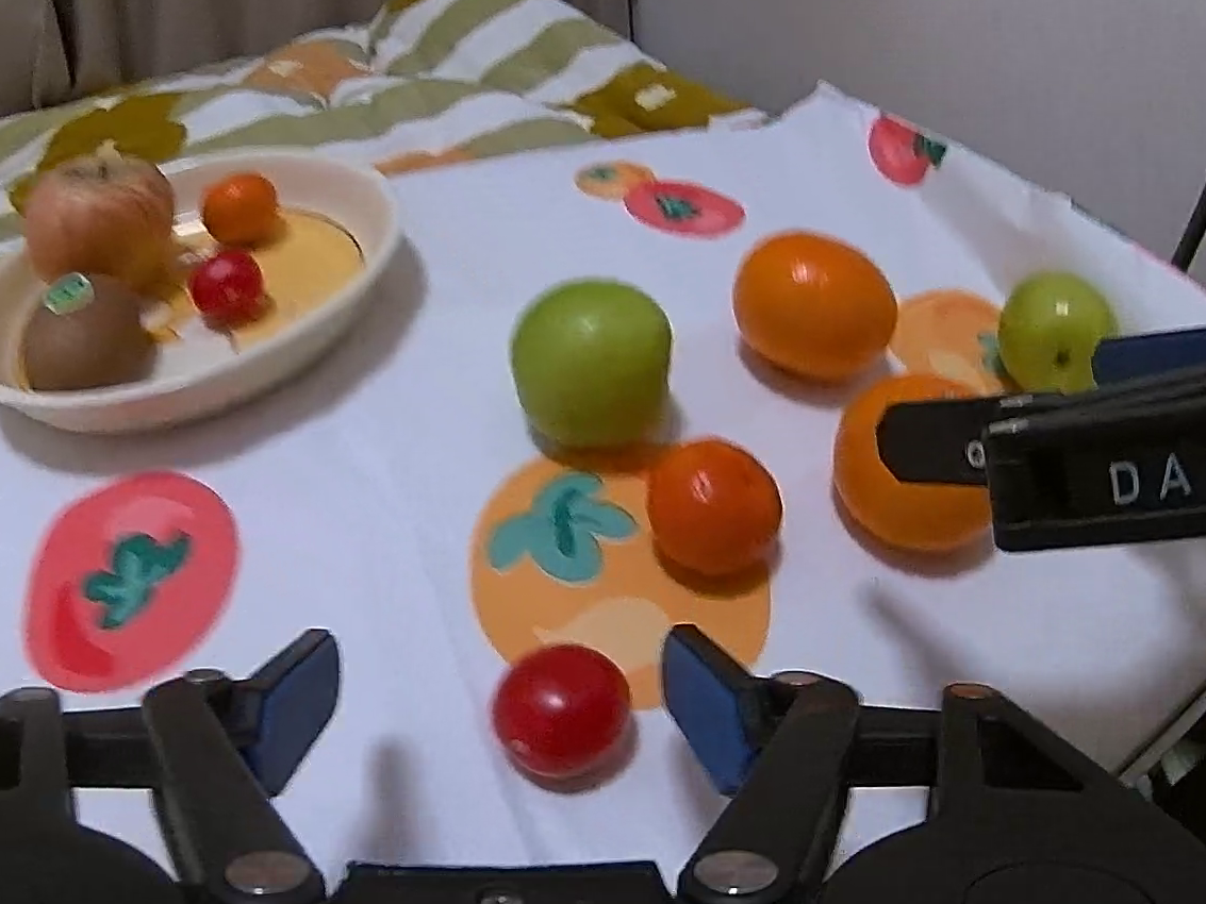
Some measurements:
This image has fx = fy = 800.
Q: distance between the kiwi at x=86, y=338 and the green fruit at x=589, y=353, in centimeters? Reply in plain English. Straight-line distance, the kiwi at x=86, y=338 to the green fruit at x=589, y=353: 17.5 centimeters.
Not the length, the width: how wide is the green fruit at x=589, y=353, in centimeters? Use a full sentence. A gripper closing on the green fruit at x=589, y=353 needs an opening of about 4.7 centimeters.
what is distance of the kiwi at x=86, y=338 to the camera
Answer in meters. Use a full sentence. The range from the camera to the kiwi at x=86, y=338 is 0.253 meters.
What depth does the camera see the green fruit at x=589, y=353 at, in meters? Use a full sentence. From where the picture was taken, the green fruit at x=589, y=353 is about 0.227 meters away.
